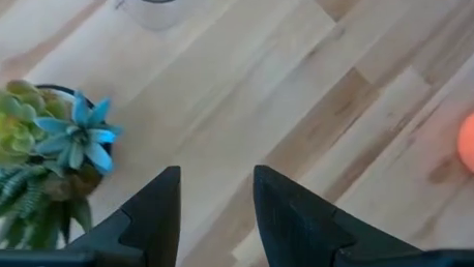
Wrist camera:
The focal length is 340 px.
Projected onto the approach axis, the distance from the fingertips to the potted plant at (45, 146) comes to 0.106 meters.
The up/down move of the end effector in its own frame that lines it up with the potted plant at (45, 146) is 0.034 meters down.
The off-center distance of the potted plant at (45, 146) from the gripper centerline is 0.107 meters left.
